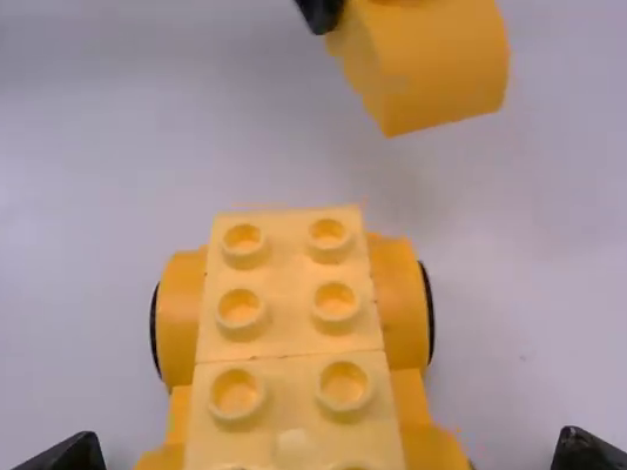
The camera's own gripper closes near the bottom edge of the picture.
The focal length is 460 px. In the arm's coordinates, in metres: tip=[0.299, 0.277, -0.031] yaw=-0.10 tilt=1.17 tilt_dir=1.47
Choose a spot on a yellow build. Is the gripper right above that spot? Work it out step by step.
Yellow build: at (305, 452)
Spot straight below the gripper: (330, 456)
Offset right in the picture ≈ -0.004 m
Offset up in the picture ≈ -0.010 m
Picture right, in the arm's axes = (cos(yaw), sin(yaw)) = (cos(-0.10), sin(-0.10)) = (0.995, -0.100)
Picture up, in the arm's axes = (-sin(yaw), cos(yaw)) = (0.100, 0.995)
Move = offset right × picture right + offset up × picture up = -0.004 × (0.995, -0.100) + (-0.010) × (0.100, 0.995) = (-0.005, -0.010) m
New position = tip + move = (0.299, 0.277) + (-0.005, -0.010) = (0.294, 0.267) m
Length of the move = √((-0.005)² + (-0.010)²) = 0.011 m
Lined up (within 0.02 m)? 0.011 < 0.02, so yes
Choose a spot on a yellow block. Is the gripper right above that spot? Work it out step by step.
Yellow block: at (425, 61)
Spot straight below the gripper: (330, 456)
Offset right in the picture ≈ 0.022 m
Offset up in the picture ≈ 0.069 m
Picture right, in the arm's axes = (cos(yaw), sin(yaw)) = (cos(-0.10), sin(-0.10)) = (0.995, -0.100)
Picture up, in the arm's axes = (-sin(yaw), cos(yaw)) = (0.100, 0.995)
Move = offset right × picture right + offset up × picture up = 0.022 × (0.995, -0.100) + 0.069 × (0.100, 0.995) = (0.029, 0.066) m
New position = tip + move = (0.299, 0.277) + (0.029, 0.066) = (0.328, 0.343) m
Length of the move = √(0.029² + 0.066²) = 0.072 m
Lined up (within 0.02 m)? 0.072 ≥ 0.02, so no
